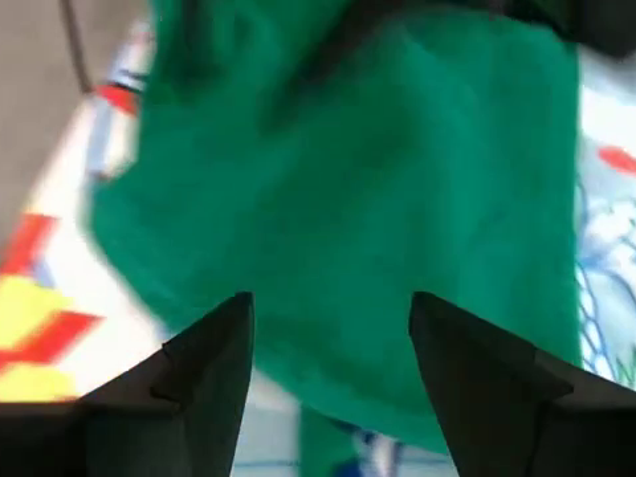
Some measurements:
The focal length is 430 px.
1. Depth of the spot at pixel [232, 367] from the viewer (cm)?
7.9
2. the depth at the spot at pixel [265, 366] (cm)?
17.3
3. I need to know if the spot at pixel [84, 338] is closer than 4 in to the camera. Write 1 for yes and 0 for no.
0
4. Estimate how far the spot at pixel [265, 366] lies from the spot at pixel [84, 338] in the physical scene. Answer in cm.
7.5
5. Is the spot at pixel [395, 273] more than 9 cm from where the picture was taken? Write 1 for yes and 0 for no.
1
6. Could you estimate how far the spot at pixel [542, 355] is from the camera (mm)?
73
